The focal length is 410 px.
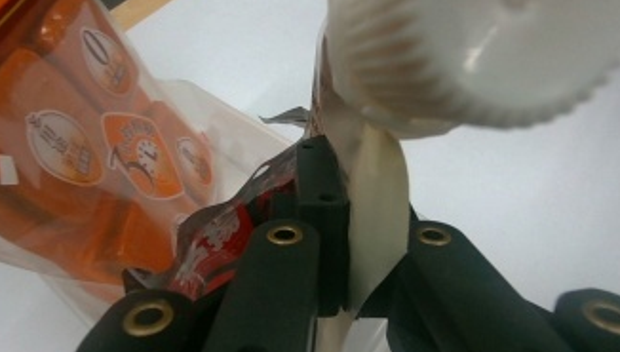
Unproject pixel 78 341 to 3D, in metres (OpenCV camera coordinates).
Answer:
(-0.143, 0.102, 0.250)

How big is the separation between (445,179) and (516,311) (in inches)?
9.58

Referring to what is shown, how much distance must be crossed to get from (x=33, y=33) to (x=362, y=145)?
0.544 ft

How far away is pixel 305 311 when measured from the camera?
0.060m

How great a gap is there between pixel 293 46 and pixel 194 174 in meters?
0.182

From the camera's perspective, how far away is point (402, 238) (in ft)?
0.247

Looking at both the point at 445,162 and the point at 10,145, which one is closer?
the point at 10,145

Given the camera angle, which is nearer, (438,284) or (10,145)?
(438,284)

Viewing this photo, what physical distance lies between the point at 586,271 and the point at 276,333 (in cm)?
26.6

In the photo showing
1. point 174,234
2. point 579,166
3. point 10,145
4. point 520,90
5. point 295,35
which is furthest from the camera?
point 295,35

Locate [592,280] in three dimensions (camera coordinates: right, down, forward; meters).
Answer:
(0.171, 0.064, 0.249)

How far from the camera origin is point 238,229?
0.138 metres

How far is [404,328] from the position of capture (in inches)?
2.87

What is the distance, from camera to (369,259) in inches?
3.06

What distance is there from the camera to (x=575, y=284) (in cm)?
24.9

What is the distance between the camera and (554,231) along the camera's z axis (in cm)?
26.8

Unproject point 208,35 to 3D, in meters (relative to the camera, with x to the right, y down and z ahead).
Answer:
(-0.099, -0.136, 0.401)

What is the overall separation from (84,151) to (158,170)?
4.9cm

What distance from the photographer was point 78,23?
0.199 metres

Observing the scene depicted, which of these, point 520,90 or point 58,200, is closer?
point 520,90

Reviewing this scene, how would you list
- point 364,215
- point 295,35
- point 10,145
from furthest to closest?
point 295,35
point 10,145
point 364,215

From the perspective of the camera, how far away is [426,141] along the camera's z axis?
0.314 m

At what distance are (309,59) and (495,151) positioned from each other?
0.176 meters
